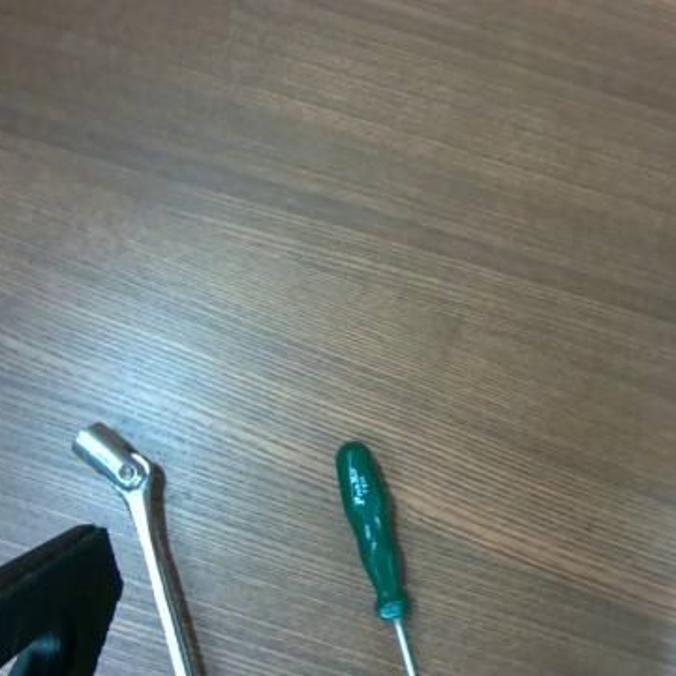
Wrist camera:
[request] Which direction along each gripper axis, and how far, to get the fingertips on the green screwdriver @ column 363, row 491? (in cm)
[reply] 1.9 cm left, 9.8 cm down, 13.3 cm forward
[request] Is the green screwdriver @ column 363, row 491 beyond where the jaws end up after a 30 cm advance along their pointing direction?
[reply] No
